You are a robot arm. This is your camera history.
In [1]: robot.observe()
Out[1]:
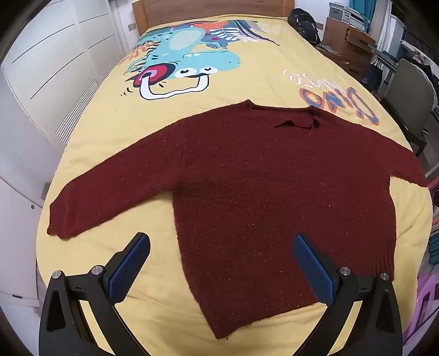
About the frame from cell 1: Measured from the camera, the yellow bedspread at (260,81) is 49.6 centimetres away.
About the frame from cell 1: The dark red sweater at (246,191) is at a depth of 28.5 centimetres.
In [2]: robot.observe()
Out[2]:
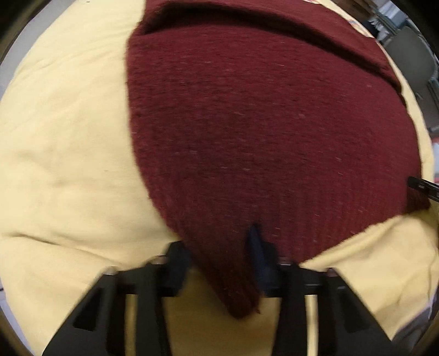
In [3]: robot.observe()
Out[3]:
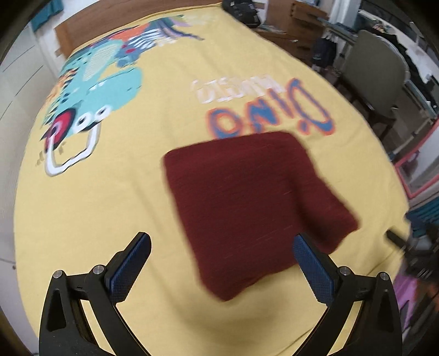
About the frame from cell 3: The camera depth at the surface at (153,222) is 25.5 centimetres.
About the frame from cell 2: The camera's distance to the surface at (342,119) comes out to 11.5 centimetres.
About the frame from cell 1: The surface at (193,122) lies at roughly 35.7 centimetres from the camera.
